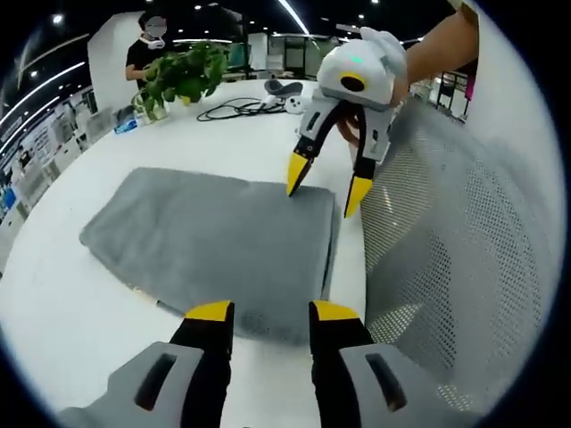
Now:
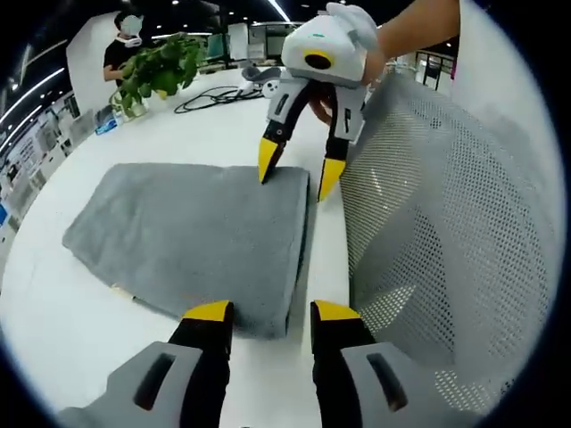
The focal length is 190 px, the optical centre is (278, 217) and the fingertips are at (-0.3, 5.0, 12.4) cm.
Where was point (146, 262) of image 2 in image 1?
[170, 267]
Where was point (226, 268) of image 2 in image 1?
[251, 279]
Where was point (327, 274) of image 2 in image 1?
[347, 289]
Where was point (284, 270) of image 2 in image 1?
[309, 284]
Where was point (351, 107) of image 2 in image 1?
[379, 129]
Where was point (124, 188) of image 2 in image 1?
[147, 193]
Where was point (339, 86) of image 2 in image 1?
[368, 108]
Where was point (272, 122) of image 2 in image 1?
[303, 138]
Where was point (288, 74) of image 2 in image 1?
[320, 93]
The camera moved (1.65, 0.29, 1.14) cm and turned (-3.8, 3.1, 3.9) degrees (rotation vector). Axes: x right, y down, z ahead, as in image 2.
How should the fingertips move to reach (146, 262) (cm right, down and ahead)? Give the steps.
Match in image 1: (170, 267)
Lens distortion: too large to triangulate
Depth by eye ~ 14.8 cm
Right of the camera ~ -12.9 cm
Down from the camera ~ 4.4 cm
Offset = (right, down, depth) - fingertips = (-12.9, 4.4, 14.8) - (-0.3, 5.0, 12.4) = (-12.6, -0.6, 2.4) cm
Would the fingertips close on that exact spot? no
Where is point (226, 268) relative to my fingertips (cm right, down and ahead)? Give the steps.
Match in image 1: (251, 279)
Lens distortion: too large to triangulate
Depth by eye ~ 15.1 cm
Right of the camera ~ -4.4 cm
Down from the camera ~ 4.3 cm
Offset = (right, down, depth) - fingertips = (-4.4, 4.3, 15.1) - (-0.3, 5.0, 12.4) = (-4.1, -0.7, 2.7) cm
Would the fingertips close on that exact spot? no
